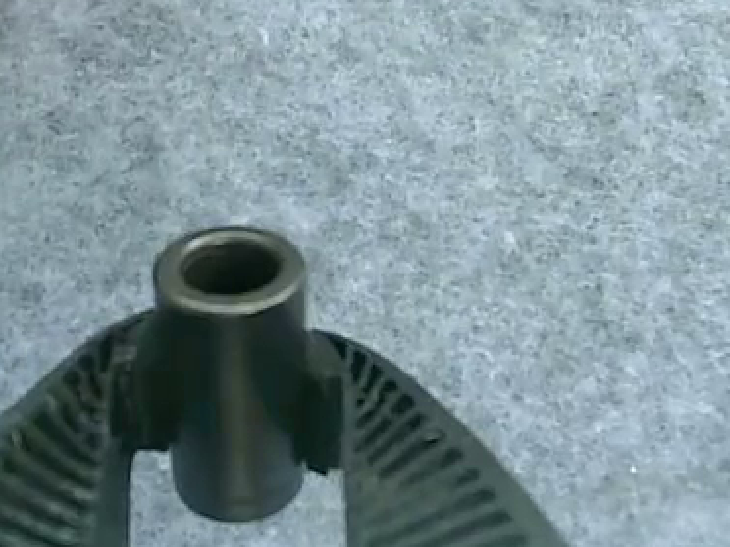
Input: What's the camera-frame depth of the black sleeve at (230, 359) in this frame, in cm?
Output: The black sleeve at (230, 359) sits about 10.4 cm away.
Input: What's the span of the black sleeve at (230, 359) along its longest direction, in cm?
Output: Somewhere around 3.9 cm.
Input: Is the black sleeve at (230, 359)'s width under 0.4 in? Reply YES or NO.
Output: NO
